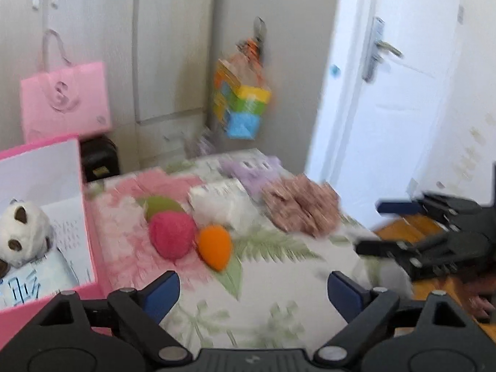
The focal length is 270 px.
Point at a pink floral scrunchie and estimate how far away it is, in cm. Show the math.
Pixel: (302, 205)
Edge pixels: (262, 197), (340, 212)
Size in the image = sqrt((340 - 262)^2 + (212 - 197)^2) = 79 px
Physical size ≈ 11.0 cm
Distance = focal length * physical size / size in the image = 270 * 11.0 / 79 = 37.6 cm
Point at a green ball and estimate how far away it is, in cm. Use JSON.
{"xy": [160, 205], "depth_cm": 32.8}
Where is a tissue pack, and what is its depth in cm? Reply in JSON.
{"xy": [26, 285], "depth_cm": 21.1}
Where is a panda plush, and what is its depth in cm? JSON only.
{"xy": [24, 231], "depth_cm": 22.7}
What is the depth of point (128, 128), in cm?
101.6
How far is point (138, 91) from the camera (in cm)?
95.8
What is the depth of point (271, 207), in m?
0.376
